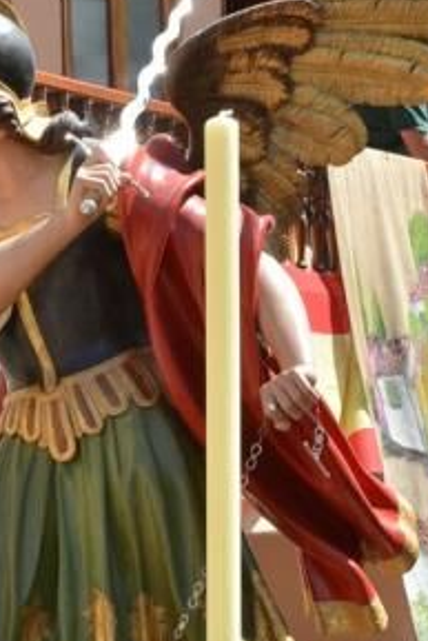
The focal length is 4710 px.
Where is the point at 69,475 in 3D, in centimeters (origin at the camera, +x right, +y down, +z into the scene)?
(-22, 24, 715)

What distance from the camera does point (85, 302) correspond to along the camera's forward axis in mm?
7191

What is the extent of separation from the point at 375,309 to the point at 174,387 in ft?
23.4

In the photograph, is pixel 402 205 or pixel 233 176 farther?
pixel 402 205

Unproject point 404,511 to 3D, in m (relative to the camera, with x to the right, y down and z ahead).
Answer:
(0.30, 0.30, 7.34)

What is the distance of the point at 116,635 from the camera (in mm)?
6908

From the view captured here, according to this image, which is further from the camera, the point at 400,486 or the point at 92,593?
the point at 400,486

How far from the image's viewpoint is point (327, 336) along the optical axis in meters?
13.9

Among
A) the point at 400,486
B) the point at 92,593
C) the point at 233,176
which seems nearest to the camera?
the point at 233,176

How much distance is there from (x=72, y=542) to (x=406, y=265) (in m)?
7.53

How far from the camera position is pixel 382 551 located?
23.6ft

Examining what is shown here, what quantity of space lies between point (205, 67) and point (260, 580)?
89 cm

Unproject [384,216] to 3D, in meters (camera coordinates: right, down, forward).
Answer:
(0.52, -0.32, 14.38)

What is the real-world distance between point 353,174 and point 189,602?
7.38 metres

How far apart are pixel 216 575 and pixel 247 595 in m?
1.71

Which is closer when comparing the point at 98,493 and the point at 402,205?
the point at 98,493

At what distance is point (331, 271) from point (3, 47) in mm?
7154

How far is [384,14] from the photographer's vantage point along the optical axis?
7.33 meters

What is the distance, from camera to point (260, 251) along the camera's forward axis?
23.0 feet

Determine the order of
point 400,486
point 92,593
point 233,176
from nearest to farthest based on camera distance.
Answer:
point 233,176 → point 92,593 → point 400,486

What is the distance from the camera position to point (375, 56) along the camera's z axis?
7364 millimetres

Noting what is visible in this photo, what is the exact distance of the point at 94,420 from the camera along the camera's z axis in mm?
7137

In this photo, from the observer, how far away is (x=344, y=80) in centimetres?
744
